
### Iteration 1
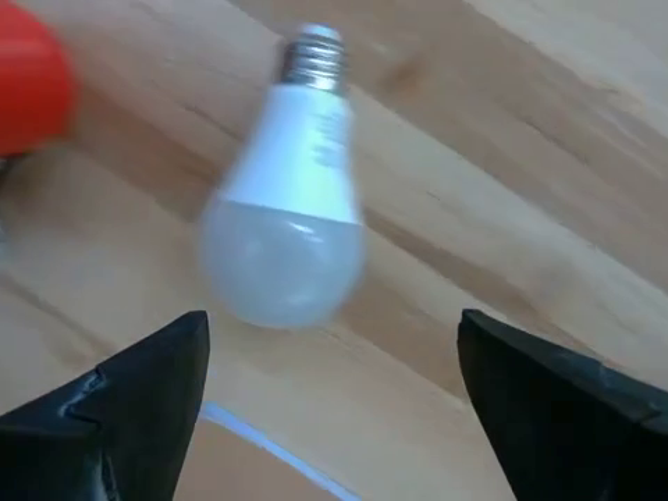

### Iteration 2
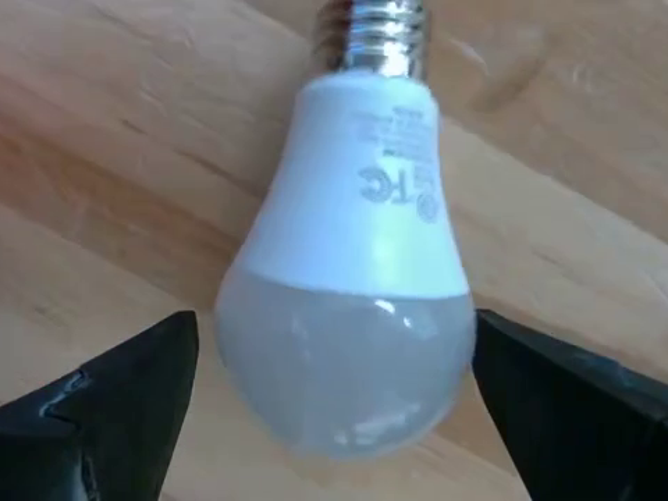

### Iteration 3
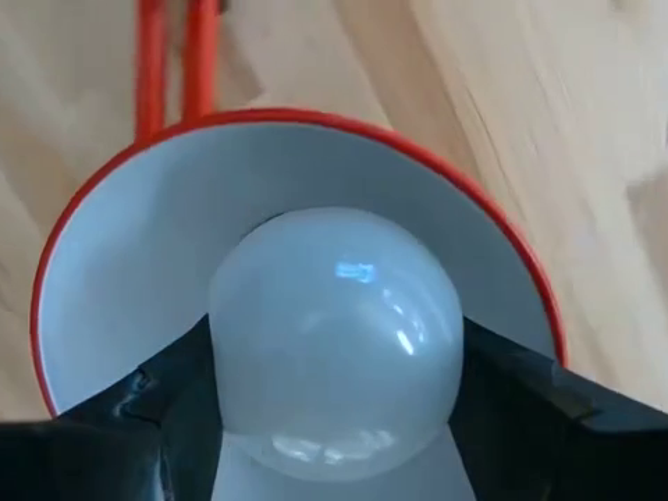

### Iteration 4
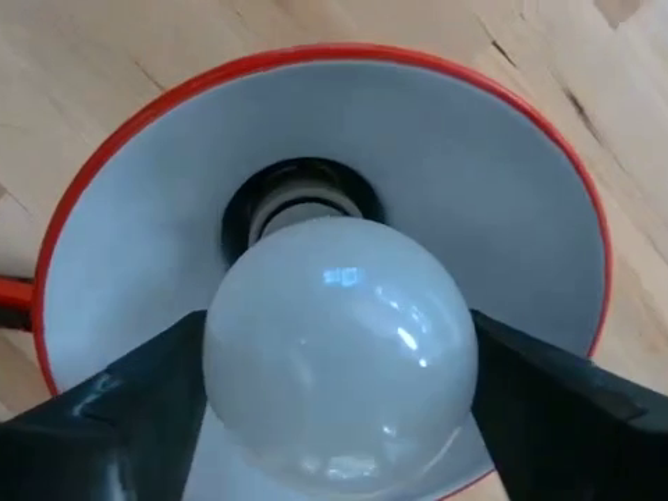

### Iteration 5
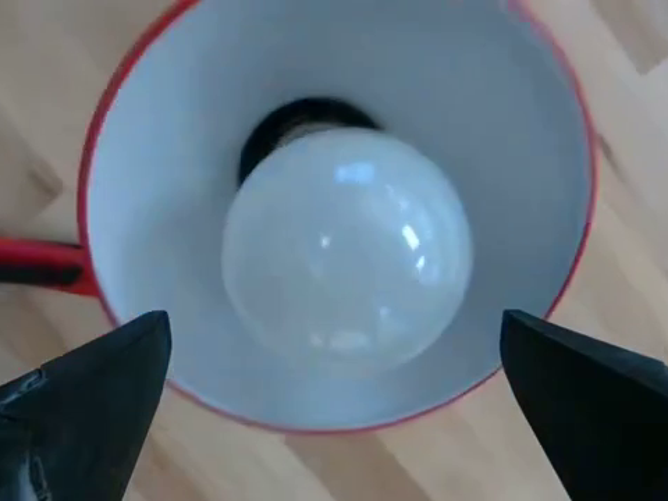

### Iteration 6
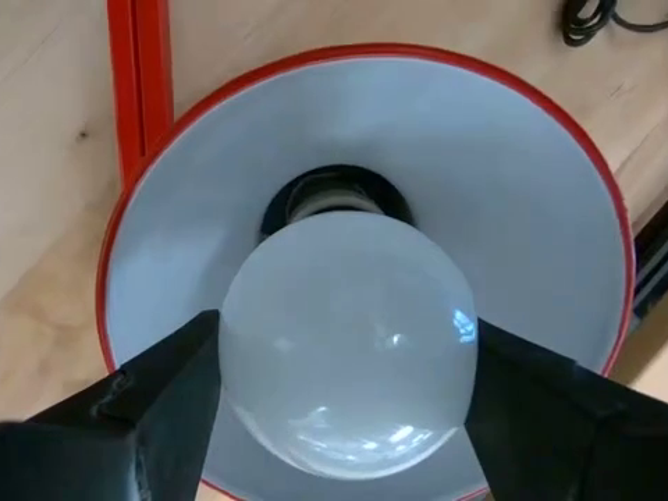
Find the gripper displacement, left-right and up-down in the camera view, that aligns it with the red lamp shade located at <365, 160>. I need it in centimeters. Right by 0.6 cm, then up by 3.9 cm
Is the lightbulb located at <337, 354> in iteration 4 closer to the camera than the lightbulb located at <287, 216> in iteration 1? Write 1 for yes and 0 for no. 1
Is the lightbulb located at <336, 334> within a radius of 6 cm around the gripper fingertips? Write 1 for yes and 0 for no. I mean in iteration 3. 1
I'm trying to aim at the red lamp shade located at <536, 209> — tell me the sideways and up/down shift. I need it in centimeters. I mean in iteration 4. Right by 4.8 cm, then up by 2.8 cm
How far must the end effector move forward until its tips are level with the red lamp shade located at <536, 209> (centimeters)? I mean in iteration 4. 0.8 cm
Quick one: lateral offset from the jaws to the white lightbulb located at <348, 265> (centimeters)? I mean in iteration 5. Right by 0.2 cm
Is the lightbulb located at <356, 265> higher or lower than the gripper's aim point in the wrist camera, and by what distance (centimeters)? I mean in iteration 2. Up by 2.3 cm
